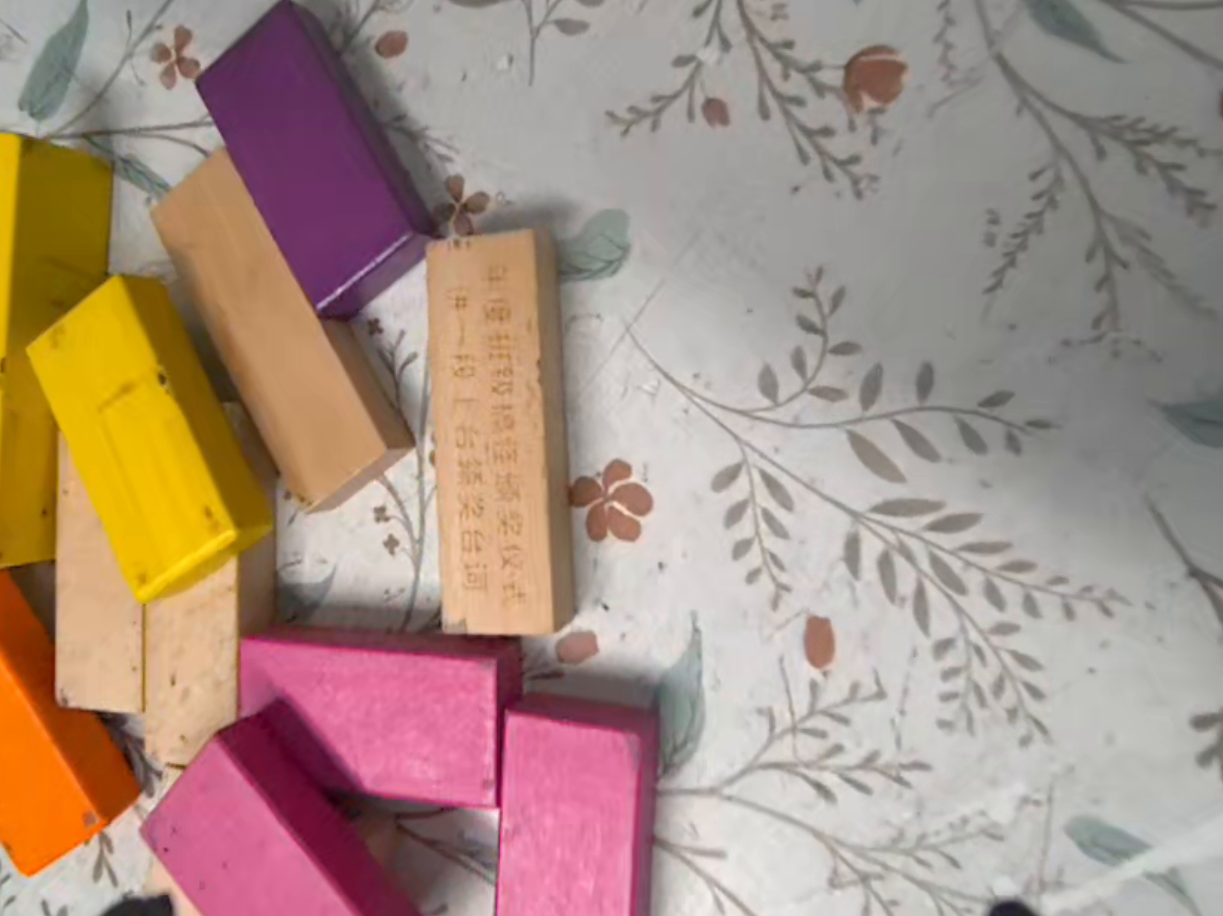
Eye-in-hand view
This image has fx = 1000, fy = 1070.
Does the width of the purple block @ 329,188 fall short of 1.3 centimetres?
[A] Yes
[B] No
B
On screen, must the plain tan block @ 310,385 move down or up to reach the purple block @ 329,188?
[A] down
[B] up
B
